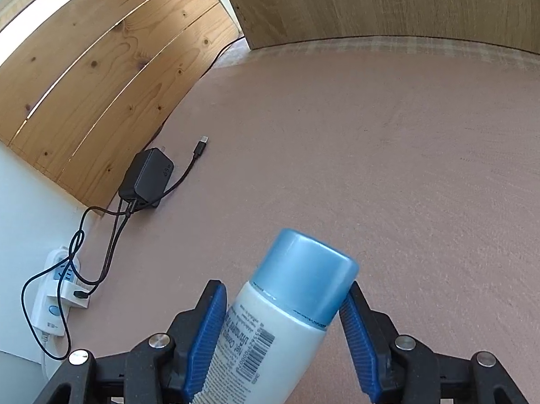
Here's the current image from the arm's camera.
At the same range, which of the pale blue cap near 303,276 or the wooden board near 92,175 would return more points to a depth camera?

The wooden board

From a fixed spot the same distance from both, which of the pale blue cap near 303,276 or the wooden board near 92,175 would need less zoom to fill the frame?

The wooden board

